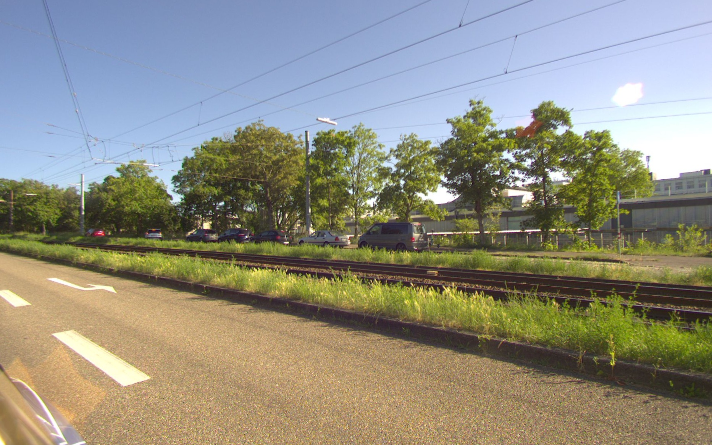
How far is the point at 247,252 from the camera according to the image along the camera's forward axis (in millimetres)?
21441

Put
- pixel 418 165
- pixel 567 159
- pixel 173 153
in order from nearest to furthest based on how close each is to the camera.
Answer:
pixel 567 159 → pixel 173 153 → pixel 418 165

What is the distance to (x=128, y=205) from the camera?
6320 centimetres

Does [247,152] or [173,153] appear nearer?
[173,153]

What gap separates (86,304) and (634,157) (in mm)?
96571

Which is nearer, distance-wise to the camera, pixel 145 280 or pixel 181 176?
pixel 145 280

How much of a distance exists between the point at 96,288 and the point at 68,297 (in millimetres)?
1232

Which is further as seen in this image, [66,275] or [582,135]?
[582,135]

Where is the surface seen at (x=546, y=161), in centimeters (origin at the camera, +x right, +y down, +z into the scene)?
(1323, -415, 2674)

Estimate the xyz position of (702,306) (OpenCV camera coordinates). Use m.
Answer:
(6.12, 1.44, 6.85)

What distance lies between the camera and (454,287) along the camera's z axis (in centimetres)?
887

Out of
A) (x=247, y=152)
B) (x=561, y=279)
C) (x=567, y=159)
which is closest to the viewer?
(x=561, y=279)

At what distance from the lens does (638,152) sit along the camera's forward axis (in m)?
80.9

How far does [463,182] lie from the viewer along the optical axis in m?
25.5

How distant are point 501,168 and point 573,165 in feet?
15.1

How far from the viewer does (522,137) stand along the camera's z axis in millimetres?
27056

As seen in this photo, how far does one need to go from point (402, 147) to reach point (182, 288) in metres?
27.9

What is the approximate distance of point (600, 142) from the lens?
2520 cm

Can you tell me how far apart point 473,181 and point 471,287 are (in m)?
18.7

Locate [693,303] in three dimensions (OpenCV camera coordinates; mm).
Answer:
(6417, 1496, 7384)

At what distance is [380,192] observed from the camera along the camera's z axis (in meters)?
42.3

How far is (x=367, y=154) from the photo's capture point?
41467 millimetres

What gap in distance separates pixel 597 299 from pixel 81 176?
8052cm
